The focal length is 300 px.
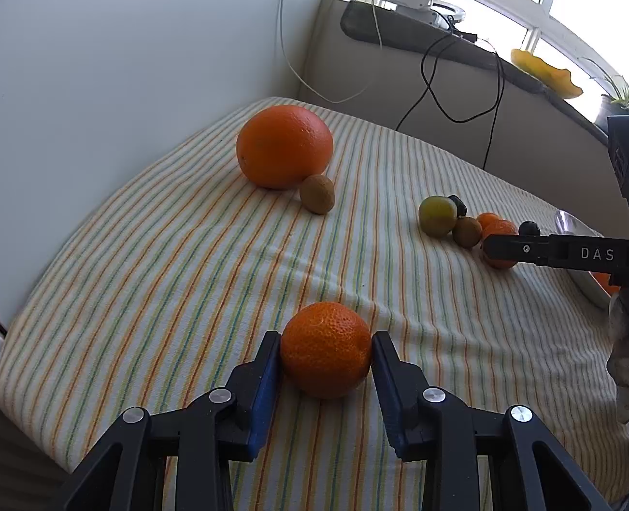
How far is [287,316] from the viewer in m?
0.141

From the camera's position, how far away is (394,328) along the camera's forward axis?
0.145m

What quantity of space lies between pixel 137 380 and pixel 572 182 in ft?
2.696

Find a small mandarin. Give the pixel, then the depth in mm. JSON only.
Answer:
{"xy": [326, 349], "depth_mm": 98}

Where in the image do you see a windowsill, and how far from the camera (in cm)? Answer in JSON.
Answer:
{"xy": [456, 49], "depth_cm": 41.4}

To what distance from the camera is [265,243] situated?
0.568 feet

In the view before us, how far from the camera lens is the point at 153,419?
0.068 meters

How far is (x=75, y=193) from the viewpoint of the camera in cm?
14.4

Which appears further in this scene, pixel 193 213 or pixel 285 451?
pixel 193 213

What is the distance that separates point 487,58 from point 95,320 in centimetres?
66.5

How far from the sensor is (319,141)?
20.1 cm

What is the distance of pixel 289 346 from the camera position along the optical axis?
10.3 cm

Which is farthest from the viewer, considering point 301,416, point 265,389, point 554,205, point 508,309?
point 554,205

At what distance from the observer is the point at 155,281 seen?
0.448 feet

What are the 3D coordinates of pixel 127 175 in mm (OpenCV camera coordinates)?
(-146, -63, 193)

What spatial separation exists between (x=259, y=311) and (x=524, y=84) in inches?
25.13

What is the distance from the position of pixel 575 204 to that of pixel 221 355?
81.3 cm

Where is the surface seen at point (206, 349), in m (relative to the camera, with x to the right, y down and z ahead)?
(-0.048, 0.041, 0.119)

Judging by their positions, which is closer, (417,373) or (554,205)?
(417,373)
